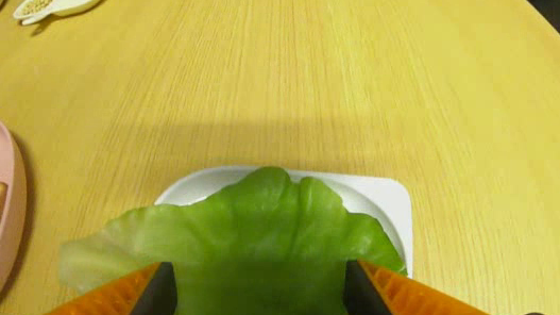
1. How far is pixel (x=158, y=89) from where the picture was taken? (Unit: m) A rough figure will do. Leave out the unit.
0.26
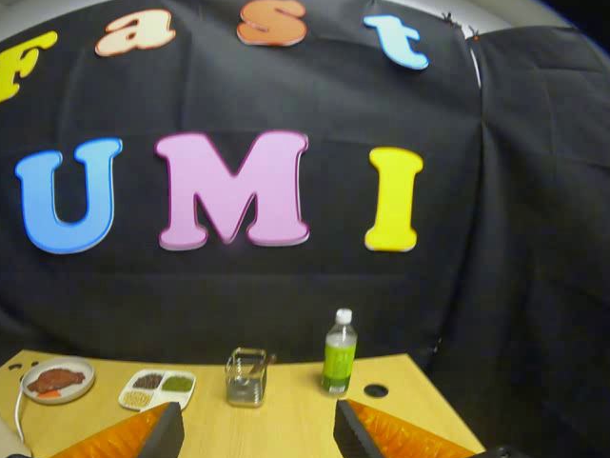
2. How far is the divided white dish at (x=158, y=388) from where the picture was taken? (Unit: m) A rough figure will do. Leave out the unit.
0.53
